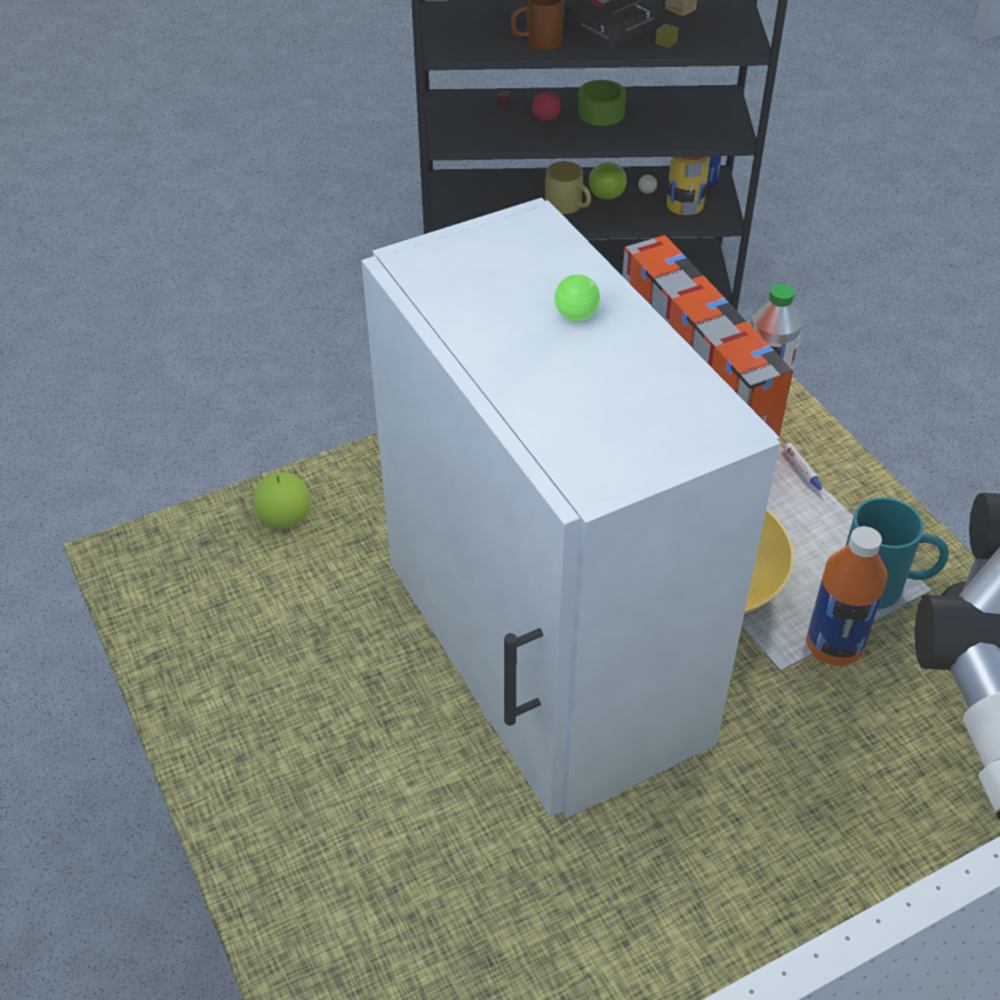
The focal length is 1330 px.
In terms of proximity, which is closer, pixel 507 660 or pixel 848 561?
pixel 507 660

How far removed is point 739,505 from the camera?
1095mm

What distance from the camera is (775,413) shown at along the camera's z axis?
59.40 inches

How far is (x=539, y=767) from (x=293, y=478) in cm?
48.6

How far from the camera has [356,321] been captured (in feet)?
9.611

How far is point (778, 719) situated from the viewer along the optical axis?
1.404m

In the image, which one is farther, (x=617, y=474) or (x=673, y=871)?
(x=673, y=871)

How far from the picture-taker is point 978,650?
1.178m

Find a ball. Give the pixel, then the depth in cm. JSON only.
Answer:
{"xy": [577, 297], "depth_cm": 113.9}

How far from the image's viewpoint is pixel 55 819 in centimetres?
209.0

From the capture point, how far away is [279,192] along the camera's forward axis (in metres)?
3.271

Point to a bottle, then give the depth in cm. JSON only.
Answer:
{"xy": [847, 600], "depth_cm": 137.0}

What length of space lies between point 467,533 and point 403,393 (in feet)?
0.486

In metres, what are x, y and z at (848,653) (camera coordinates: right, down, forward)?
(0.376, 0.166, 1.433)

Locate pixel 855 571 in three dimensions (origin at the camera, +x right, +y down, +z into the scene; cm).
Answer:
(36.2, 7.3, 135.3)

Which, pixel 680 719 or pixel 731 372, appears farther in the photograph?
pixel 731 372

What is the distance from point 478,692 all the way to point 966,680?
49.1 cm

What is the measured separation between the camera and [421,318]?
1.172 m

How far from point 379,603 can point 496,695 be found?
23.2 cm
